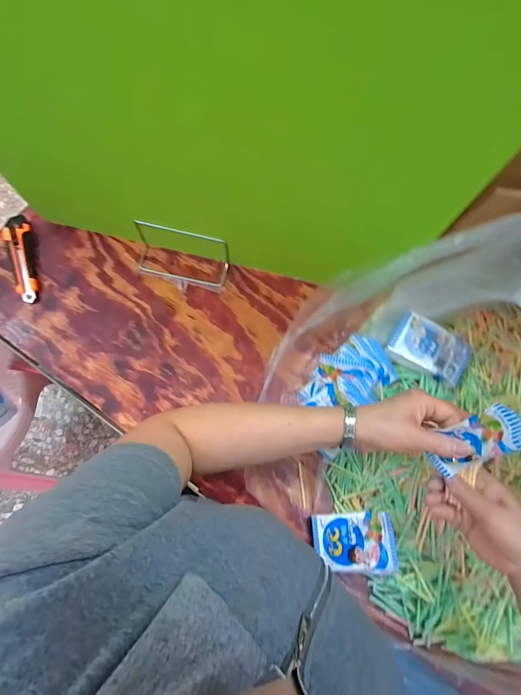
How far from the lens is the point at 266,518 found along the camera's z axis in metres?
0.32

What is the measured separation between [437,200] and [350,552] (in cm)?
47.7

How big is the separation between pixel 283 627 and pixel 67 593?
0.15 metres

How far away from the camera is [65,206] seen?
78.0 centimetres

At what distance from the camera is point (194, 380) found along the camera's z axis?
1.824 ft

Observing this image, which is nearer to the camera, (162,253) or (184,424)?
(184,424)

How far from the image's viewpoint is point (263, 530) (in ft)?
0.99

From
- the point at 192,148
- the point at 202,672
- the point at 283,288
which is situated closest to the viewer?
the point at 202,672

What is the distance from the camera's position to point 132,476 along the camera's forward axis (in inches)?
11.04

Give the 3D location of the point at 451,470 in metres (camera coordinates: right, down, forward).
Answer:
(0.208, 0.133, 0.381)

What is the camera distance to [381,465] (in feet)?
1.63

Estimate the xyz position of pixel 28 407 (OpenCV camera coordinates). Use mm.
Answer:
(-496, 128, 749)

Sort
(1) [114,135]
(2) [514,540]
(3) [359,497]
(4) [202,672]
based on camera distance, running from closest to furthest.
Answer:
(4) [202,672]
(2) [514,540]
(3) [359,497]
(1) [114,135]

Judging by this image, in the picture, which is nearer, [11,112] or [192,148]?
[11,112]

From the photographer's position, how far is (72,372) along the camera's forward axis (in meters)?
0.55

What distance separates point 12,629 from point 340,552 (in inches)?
16.16

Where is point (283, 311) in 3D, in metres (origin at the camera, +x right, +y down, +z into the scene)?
(0.039, -0.061, 0.597)

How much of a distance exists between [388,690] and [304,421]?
21.3 centimetres

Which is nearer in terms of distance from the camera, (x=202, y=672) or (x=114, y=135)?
(x=202, y=672)

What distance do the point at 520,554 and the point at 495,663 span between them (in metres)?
0.23

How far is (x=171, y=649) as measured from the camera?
0.18 meters

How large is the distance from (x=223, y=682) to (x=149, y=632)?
44 millimetres

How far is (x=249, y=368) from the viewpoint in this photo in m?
0.57
